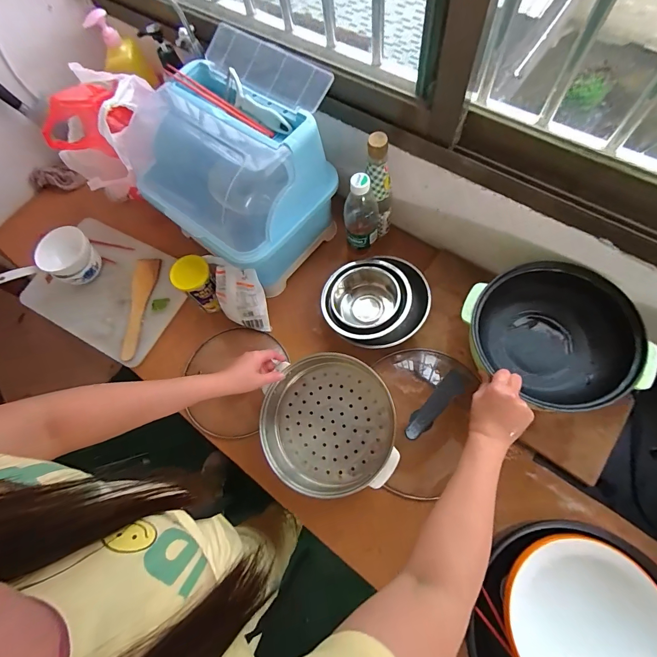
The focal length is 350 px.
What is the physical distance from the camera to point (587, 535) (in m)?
0.481

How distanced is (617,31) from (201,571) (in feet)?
3.366

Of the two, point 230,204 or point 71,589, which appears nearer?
point 71,589

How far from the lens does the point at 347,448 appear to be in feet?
2.128

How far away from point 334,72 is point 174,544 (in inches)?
26.61

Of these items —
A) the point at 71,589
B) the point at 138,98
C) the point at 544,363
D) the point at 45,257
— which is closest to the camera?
the point at 71,589

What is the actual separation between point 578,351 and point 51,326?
7.370 ft

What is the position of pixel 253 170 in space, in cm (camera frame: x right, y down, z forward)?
(-12.0, -25.0, 56.1)

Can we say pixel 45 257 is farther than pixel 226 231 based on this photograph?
Yes

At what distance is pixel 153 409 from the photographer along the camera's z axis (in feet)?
1.577

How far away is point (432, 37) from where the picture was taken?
18.43 inches

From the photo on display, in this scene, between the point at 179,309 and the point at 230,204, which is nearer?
the point at 230,204

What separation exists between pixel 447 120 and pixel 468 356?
0.397 m

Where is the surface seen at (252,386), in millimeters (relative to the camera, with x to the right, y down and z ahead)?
(-122, 92, 564)

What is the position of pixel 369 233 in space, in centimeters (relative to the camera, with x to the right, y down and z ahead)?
(7.8, -18.3, 68.1)

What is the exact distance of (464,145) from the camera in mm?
560

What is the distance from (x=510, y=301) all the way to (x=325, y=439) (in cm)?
42.0

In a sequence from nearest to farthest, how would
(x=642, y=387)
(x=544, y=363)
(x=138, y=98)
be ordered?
(x=642, y=387) → (x=544, y=363) → (x=138, y=98)

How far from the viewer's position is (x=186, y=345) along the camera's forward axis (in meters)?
0.760

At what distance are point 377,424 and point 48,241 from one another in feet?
2.614

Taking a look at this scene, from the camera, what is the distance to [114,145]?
0.708 meters

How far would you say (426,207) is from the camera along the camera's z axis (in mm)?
687

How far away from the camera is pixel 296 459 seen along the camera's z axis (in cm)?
65.9
